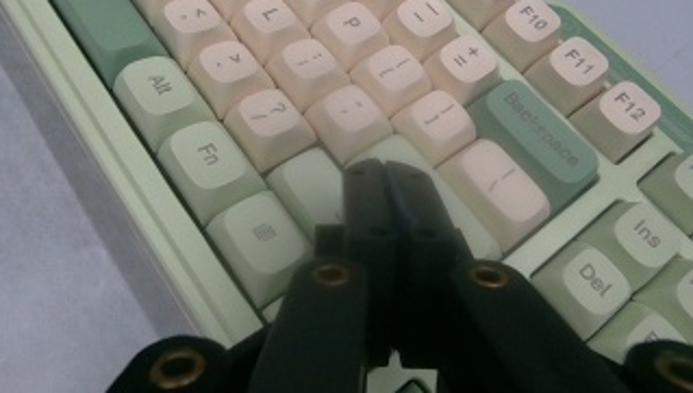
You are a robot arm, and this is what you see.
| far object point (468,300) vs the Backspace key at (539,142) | The Backspace key at (539,142) |
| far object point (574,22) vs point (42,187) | Point (574,22) |
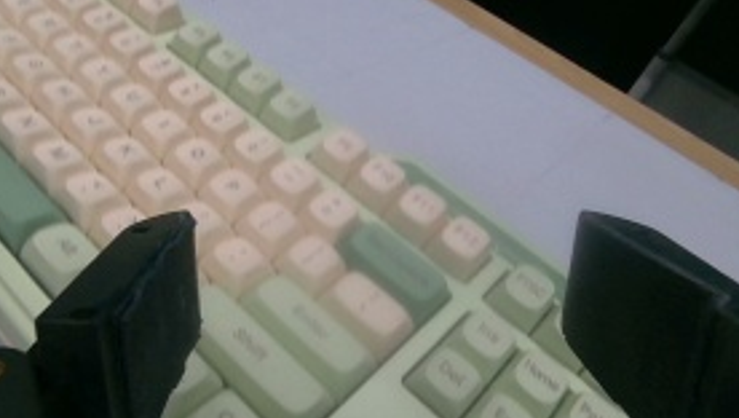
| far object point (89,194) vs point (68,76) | Point (68,76) |
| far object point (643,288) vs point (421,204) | Point (421,204) |
